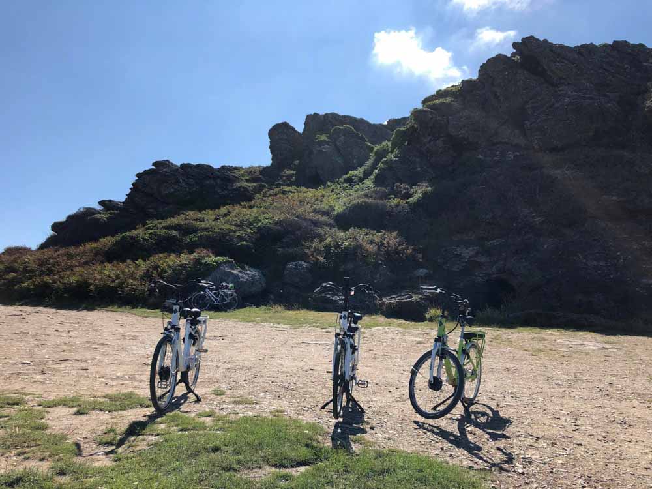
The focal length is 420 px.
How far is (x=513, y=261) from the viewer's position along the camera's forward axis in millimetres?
17703

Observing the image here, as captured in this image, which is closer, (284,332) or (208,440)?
(208,440)

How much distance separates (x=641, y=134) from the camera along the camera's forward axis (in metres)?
21.6

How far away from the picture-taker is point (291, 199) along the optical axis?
31.8m

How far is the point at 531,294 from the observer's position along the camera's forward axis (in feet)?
53.3

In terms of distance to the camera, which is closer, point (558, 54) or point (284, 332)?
point (284, 332)

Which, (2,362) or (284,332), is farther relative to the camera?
(284,332)

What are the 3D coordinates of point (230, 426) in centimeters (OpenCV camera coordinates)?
(-108, 206, 474)

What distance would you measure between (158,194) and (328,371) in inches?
1119

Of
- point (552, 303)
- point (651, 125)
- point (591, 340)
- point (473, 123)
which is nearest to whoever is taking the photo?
point (591, 340)

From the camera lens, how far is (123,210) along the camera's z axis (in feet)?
106

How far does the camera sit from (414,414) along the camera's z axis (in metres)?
5.72

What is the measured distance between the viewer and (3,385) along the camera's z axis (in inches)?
239

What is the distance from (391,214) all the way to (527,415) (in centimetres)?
1857

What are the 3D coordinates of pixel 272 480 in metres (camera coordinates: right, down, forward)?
(-0.45, 2.00, 3.56)

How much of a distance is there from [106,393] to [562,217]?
63.3 feet

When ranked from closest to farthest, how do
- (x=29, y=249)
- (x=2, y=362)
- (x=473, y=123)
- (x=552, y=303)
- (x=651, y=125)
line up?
(x=2, y=362), (x=552, y=303), (x=651, y=125), (x=473, y=123), (x=29, y=249)

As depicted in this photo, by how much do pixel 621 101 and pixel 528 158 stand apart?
19.5 feet

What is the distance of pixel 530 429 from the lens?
527cm

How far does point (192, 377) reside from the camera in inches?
244

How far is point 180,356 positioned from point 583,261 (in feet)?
53.4

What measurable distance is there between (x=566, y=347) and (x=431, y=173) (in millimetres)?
17348

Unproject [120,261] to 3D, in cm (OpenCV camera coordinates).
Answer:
(-1103, 93, 2247)
